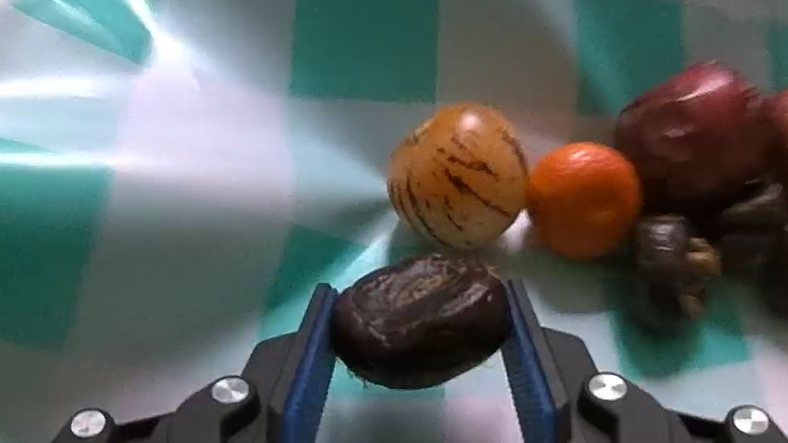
Locate the yellow fruit at 456,178 first; is the green-and-white checked cloth at 105,81 on its left or right side in the image? Return JSON.
=> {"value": "left"}
can you tell me if the yellow fruit at 456,178 is down or up from the green-and-white checked cloth at 105,81 in the picture? Return JSON.
=> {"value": "down"}
Given a 0.02 metres finger opening, is the yellow fruit at 456,178 too wide? Return JSON.
=> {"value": true}
